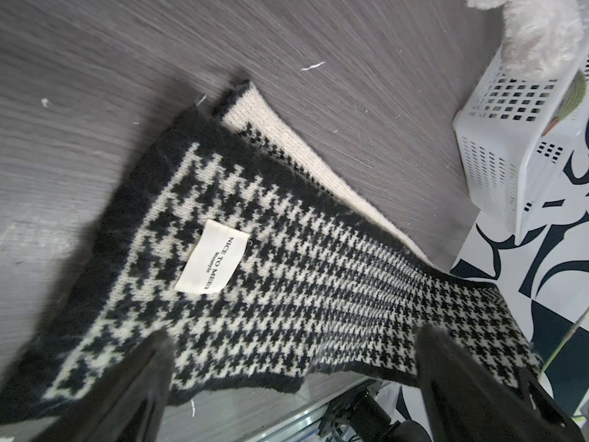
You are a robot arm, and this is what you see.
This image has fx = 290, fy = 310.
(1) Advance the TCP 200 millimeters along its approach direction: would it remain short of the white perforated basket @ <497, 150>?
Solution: Yes.
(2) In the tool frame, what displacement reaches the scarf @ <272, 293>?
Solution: 14 millimeters to the left / 103 millimeters down / 122 millimeters forward.
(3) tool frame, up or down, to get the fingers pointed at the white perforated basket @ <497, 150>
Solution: Down.
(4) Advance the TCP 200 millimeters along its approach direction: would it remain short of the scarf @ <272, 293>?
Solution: No.
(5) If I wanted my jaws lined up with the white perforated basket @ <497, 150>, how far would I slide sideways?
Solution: 260 millimeters to the right.
